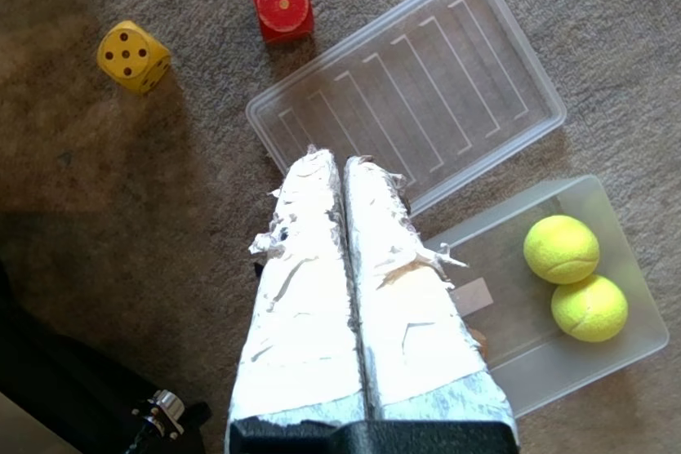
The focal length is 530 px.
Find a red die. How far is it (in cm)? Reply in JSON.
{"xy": [282, 9], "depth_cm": 47.3}
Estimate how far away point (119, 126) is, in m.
0.535
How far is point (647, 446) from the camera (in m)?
0.572
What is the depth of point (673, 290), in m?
0.551
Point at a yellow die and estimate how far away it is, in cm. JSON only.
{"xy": [131, 54], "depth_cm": 47.7}
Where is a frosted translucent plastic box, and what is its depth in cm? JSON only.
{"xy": [544, 364], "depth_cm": 53.4}
